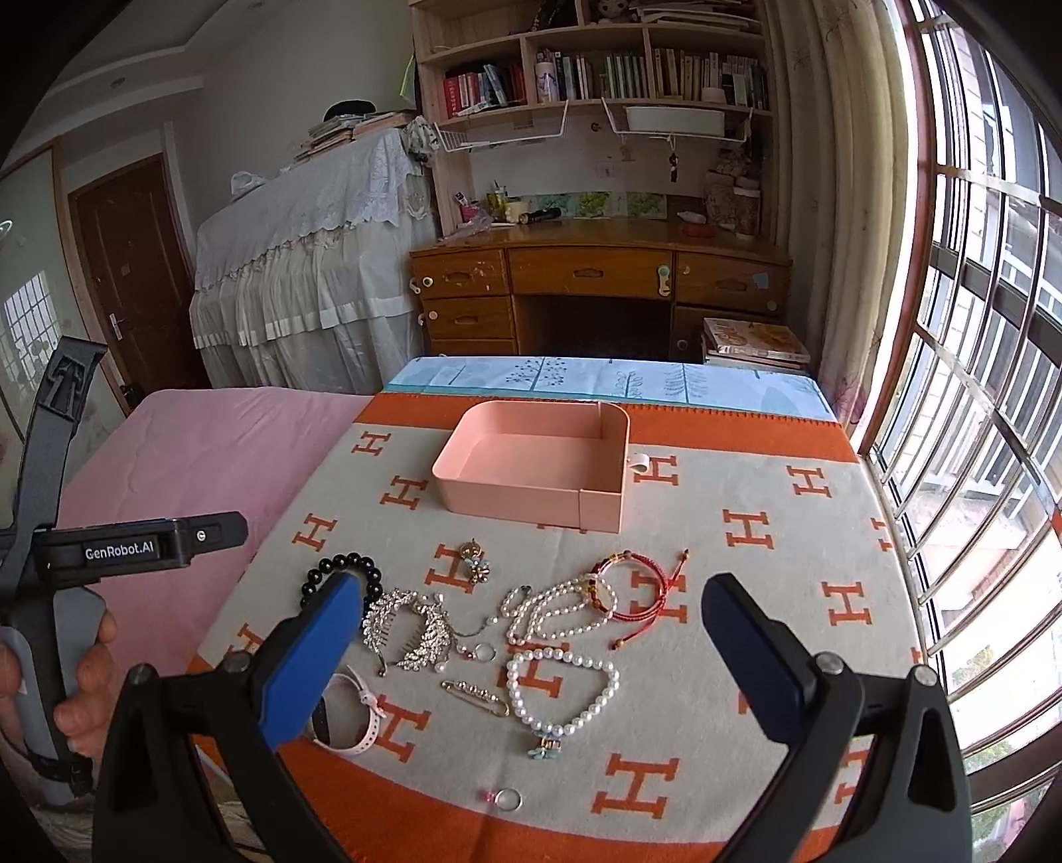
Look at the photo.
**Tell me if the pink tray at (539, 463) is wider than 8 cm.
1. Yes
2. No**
1. Yes

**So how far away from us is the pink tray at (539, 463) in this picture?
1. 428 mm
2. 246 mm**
1. 428 mm

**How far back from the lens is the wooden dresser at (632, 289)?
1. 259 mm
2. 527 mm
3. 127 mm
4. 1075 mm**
4. 1075 mm

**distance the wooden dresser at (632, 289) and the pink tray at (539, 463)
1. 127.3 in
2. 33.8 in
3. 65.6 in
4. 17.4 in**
2. 33.8 in

